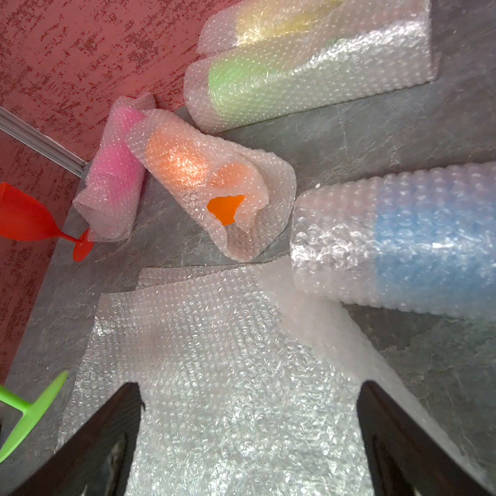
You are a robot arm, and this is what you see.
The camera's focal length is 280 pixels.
How far is the bubble wrap sleeve at x=107, y=200 from the end effector fingertips (inches)? 17.2 inches
Is the bubble wrap sheet at x=363, y=52 positioned less than 22 inches from the arm's fingertips? Reply YES or NO. YES
